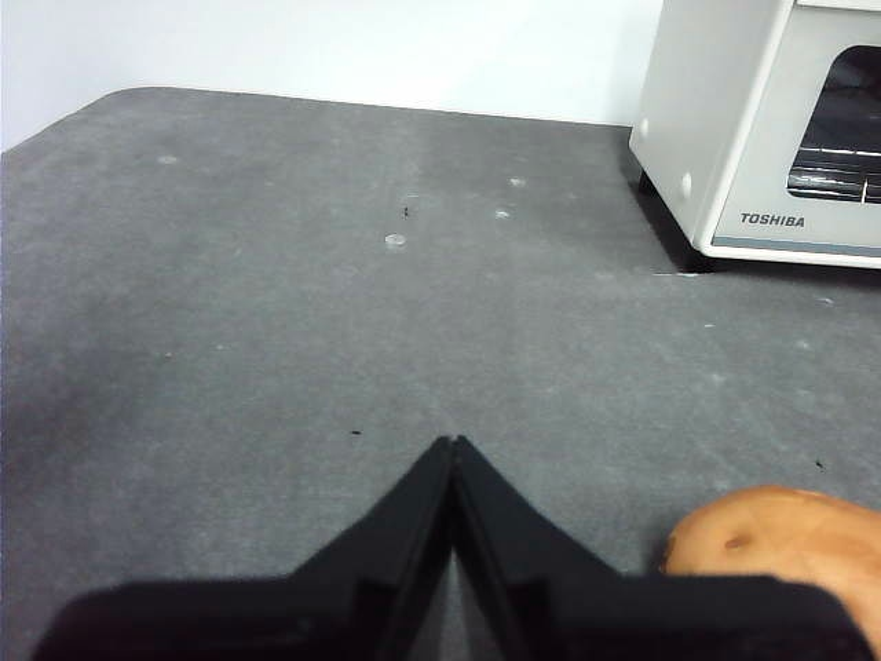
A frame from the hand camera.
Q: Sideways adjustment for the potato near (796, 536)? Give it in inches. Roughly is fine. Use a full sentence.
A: The left/right gap between the gripper fingers and the potato near (796, 536) measures 4 in right.
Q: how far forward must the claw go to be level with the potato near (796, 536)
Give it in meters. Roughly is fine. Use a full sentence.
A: For the fingertips to be even with the potato near (796, 536), the arm must advance 0.06 m.
